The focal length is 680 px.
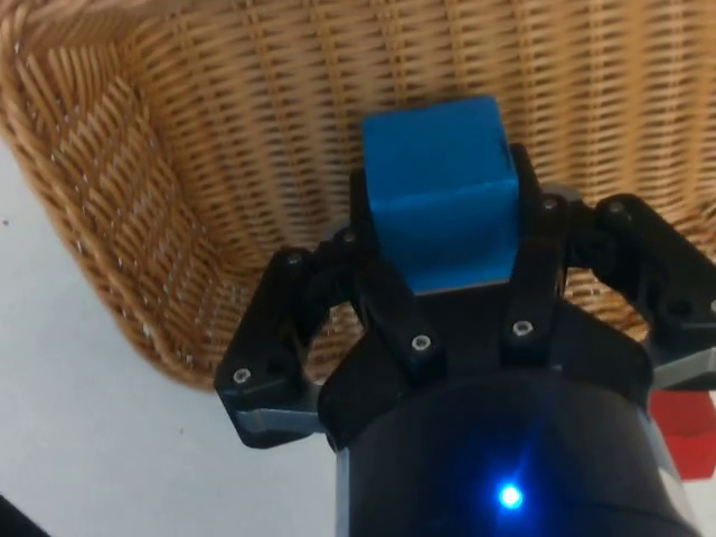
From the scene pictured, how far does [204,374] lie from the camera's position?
1.029ft

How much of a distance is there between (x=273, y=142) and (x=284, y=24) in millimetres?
51

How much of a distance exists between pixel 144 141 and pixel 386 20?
0.110 metres

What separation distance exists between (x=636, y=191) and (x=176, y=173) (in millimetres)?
205

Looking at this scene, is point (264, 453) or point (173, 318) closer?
point (173, 318)

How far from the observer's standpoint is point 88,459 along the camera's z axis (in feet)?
1.600

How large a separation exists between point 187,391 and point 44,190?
211 millimetres

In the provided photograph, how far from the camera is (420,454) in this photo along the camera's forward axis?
112mm

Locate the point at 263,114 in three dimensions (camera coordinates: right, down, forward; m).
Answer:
(-0.040, -0.069, 0.283)

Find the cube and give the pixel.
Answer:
(439, 190)

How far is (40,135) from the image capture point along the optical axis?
23.6 cm

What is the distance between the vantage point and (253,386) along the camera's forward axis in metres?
0.149

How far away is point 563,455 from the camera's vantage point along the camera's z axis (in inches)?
4.16

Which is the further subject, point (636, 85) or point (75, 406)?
point (75, 406)

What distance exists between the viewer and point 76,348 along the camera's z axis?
404 mm

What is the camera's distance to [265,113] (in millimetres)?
283

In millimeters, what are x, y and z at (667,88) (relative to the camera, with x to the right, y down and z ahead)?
(122, -76, 273)

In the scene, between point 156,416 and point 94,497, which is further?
point 94,497
